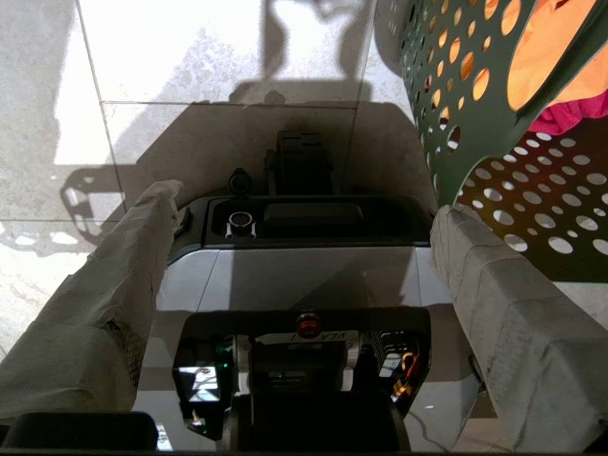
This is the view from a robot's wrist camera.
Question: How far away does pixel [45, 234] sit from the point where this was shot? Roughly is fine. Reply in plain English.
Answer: Pixel [45, 234] has a depth from the camera of 0.66 metres.

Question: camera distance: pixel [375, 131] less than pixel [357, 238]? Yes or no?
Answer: no

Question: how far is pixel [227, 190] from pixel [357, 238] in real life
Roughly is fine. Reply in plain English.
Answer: The estimated distance from pixel [227, 190] to pixel [357, 238] is 0.31 metres.

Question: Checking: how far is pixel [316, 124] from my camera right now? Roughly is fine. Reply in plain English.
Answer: From the viewpoint of this photo, pixel [316, 124] is 0.59 metres away.

